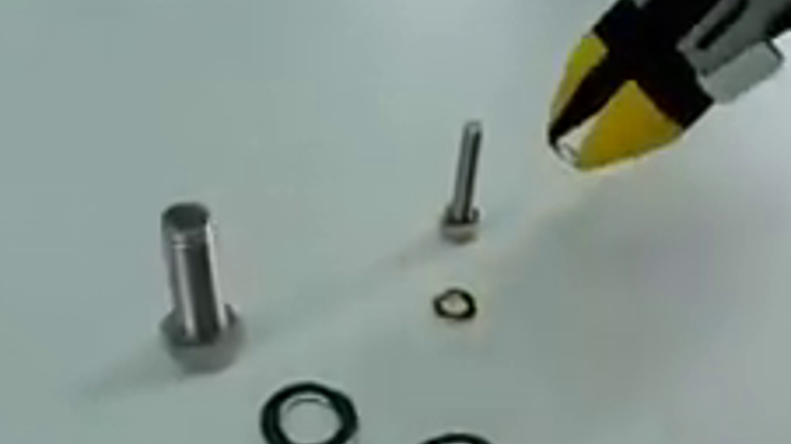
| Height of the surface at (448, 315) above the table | 0.0 in |
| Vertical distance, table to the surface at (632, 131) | 3.3 in |
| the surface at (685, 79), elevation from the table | 4.3 in |
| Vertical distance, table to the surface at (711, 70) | 4.7 in |
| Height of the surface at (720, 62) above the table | 4.8 in |
